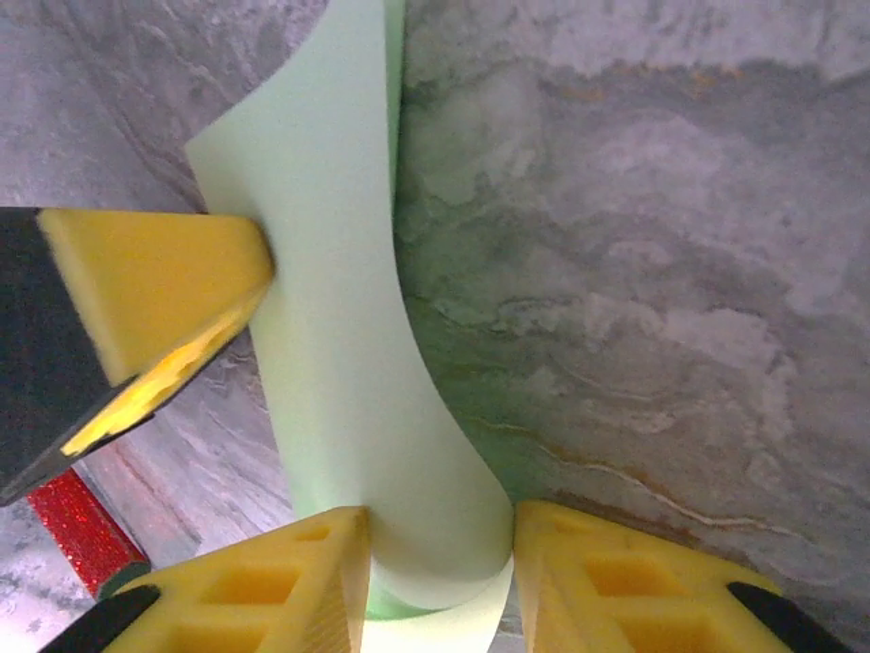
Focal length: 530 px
What lateral and vertical jog brings the TCP onto the line toward the red glittery cylinder? (in centimeters)

25.5 cm left / 24.2 cm down

In the tool frame, what is the left/right and up/down move toward the paper near [301, 159]? (in centimeters)

2.7 cm left / 5.7 cm up

How far forward, along the gripper's axis, is the red glittery cylinder from the tips of the jaws? (in centimeters)

21.7 cm

How far forward must the end effector still travel before its fingertips come level with the paper near [301, 159]? (in centimeters)

3.7 cm

